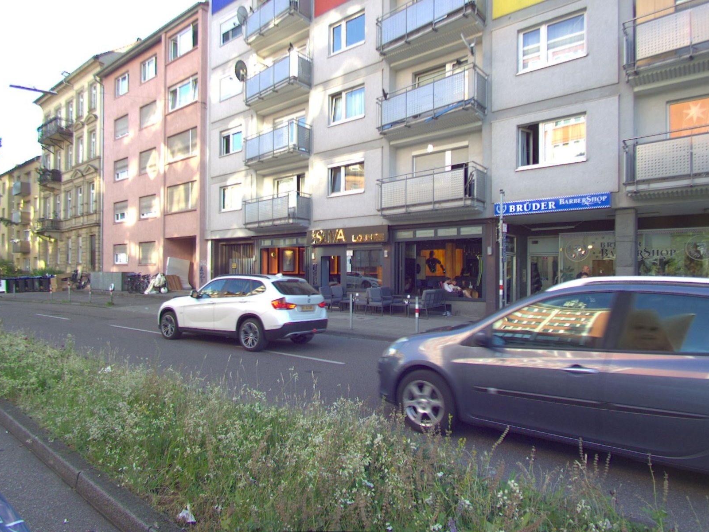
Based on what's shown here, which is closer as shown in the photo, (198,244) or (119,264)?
(198,244)

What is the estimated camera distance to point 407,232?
16250 mm

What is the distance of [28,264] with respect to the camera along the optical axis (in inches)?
1645

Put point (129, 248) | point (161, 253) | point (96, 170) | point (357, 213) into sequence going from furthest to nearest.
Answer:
point (96, 170)
point (129, 248)
point (161, 253)
point (357, 213)

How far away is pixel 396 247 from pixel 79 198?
2951 cm

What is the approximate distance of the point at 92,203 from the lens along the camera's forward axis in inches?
1272

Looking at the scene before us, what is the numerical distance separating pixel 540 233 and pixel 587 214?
2132 millimetres

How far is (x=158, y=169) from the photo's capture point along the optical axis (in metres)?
26.5

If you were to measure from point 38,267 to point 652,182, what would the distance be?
46.1 meters

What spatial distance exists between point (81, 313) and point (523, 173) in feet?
57.3

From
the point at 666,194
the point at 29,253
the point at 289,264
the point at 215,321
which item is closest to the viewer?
the point at 215,321

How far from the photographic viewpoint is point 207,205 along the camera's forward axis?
2314 centimetres

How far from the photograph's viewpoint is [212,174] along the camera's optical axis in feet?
74.6

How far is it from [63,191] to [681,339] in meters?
42.8

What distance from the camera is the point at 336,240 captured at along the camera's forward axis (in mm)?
17558

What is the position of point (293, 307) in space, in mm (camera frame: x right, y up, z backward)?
(-1145, -742, -8191)

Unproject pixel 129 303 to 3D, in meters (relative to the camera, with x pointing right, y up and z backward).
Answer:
(-11.66, -1.89, -22.30)

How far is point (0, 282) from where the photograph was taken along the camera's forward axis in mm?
30715

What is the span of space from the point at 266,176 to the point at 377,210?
23.9 feet

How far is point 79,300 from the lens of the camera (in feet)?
78.2

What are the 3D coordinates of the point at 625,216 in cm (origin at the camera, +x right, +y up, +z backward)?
(707, 126, -1198)

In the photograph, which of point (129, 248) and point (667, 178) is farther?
point (129, 248)

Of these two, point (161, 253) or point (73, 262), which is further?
point (73, 262)
